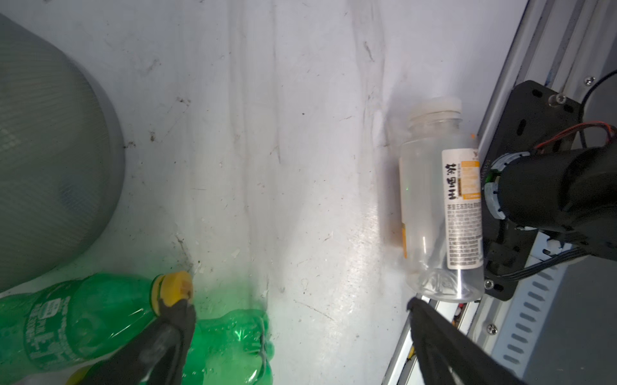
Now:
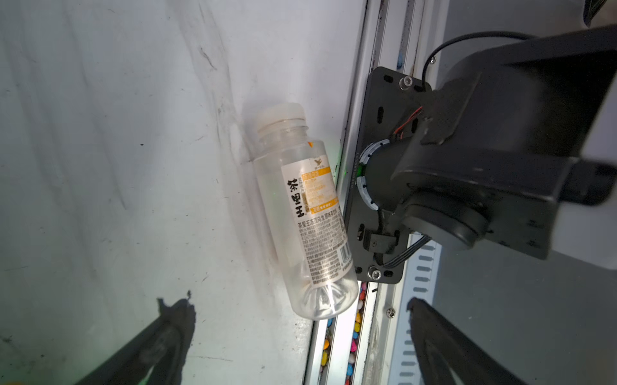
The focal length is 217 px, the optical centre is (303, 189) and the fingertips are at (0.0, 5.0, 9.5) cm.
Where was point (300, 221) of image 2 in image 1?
[450, 203]
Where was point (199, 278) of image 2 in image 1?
[322, 237]
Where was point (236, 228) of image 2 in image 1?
[361, 202]
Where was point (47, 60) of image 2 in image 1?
[252, 37]
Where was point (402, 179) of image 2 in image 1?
[603, 180]
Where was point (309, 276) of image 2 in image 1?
[447, 256]
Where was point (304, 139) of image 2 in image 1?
[458, 131]
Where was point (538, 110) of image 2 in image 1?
out of view
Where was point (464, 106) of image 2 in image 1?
out of view
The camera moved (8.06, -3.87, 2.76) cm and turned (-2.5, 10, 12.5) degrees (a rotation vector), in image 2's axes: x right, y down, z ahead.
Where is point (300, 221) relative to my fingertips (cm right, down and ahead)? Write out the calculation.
In image 1: (450, 203)
Lens distortion: small
With the camera's turn undone = (450, 203) rotated by (2.5, -10, -12.5) degrees = (399, 167)
Disparity in x = 399 - 300 = 99 px
Pixels from centre = 399 - 303 = 96 px
Depth = (focal length · move right - pixels from centre · move ahead) / disparity = (217 · 8.06 - 96 · 2.76) / 99 = (1749.02 - 264.96) / 99 = 1484.06 / 99 = 15.0 cm
Right of the camera ≈ -0.2 cm
Down from the camera ≈ 2.0 cm
From the fingertips = (right, down, depth) - fingertips = (-0.2, 2.0, 15.0) - (0.0, 5.0, 9.5) = (-0.2, -3.0, 5.5) cm
Is that point where the fingertips would close? no
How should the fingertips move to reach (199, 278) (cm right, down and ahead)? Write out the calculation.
In image 1: (322, 237)
Lens distortion: small
With the camera's turn undone = (322, 237) rotated by (2.5, -10, -12.5) degrees = (293, 226)
Disparity in x = 293 - 199 = 94 px
Pixels from centre = 293 - 303 = -10 px
Depth = (focal length · move right - pixels from centre · move ahead) / disparity = (217 · 8.06 - (-10) · 2.76) / 94 = (1749.02 - (-27.6)) / 94 = 1776.62 / 94 = 18.9 cm
Right of the camera ≈ -9.1 cm
Down from the camera ≈ 7.3 cm
From the fingertips = (right, down, depth) - fingertips = (-9.1, 7.3, 18.9) - (0.0, 5.0, 9.5) = (-9.1, 2.3, 9.4) cm
Is that point where the fingertips would close? no
